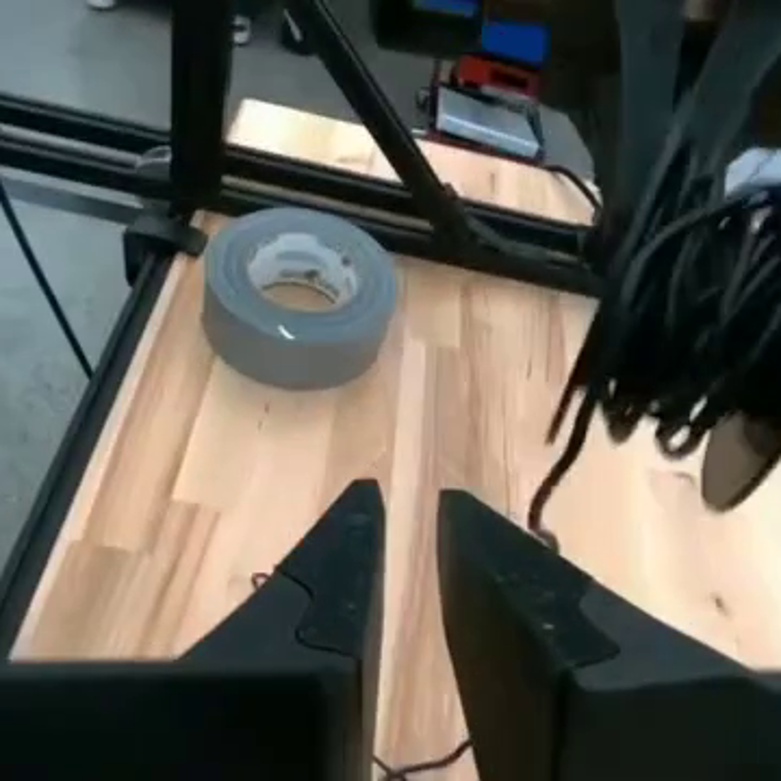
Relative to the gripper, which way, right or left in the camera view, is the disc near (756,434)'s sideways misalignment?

right

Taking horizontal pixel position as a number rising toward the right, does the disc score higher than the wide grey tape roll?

yes

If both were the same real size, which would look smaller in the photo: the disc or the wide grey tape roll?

the wide grey tape roll

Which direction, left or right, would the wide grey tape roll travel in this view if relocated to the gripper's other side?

right

